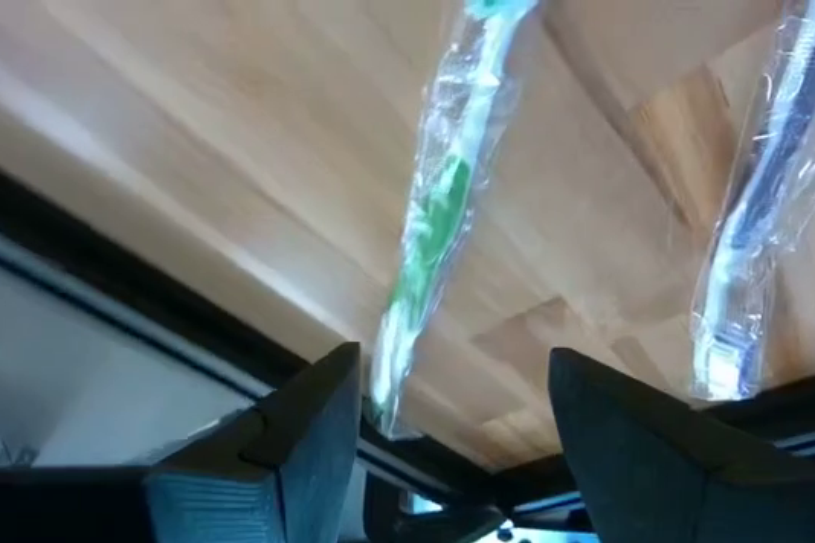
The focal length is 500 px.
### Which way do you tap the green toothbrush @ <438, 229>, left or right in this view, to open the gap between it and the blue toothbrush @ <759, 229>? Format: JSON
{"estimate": "left"}

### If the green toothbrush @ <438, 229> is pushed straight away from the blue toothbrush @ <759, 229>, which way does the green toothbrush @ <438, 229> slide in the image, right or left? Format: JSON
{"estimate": "left"}

